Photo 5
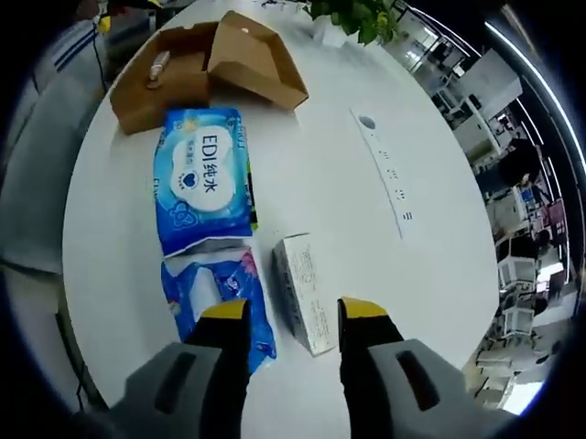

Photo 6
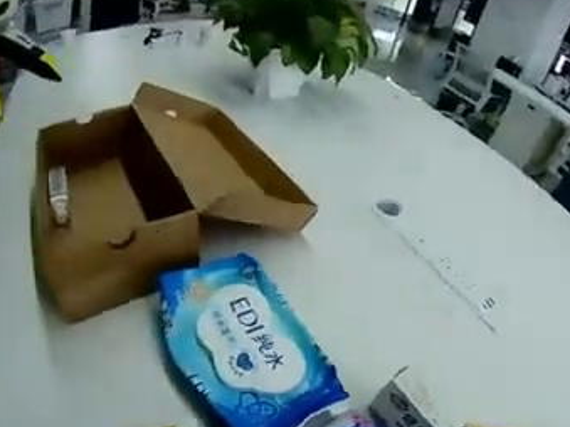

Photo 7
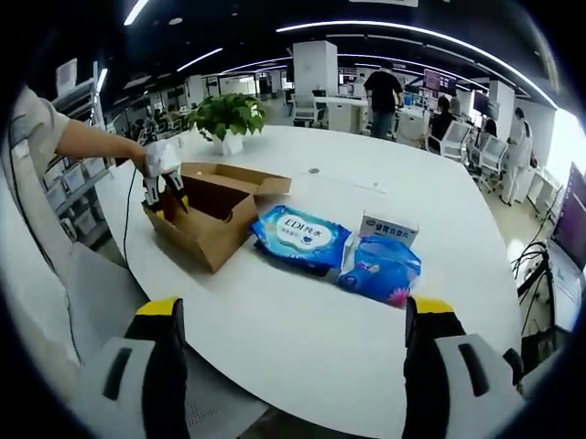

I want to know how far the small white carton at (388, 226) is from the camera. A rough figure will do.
Approximately 34 cm.
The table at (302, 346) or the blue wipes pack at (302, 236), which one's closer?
The table sits closer.
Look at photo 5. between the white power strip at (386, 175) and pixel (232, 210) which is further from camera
The more distant is the white power strip at (386, 175).
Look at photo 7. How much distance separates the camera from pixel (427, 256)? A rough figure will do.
Its depth is about 33 cm.
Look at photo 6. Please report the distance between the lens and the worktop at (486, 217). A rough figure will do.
58 cm, roughly.
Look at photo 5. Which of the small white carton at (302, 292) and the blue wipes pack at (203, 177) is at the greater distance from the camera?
That would be the blue wipes pack.
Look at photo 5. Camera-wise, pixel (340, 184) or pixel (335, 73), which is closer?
Pixel (340, 184), it seems.
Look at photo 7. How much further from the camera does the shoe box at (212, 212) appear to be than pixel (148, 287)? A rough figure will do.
Around 18 cm deeper.
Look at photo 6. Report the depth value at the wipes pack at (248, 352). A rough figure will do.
Maybe 27 cm.
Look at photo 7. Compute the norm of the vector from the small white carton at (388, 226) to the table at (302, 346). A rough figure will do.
My estimate is 26 cm.
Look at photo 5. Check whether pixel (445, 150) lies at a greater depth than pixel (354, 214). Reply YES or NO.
YES
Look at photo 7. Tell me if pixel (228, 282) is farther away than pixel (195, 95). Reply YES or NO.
NO
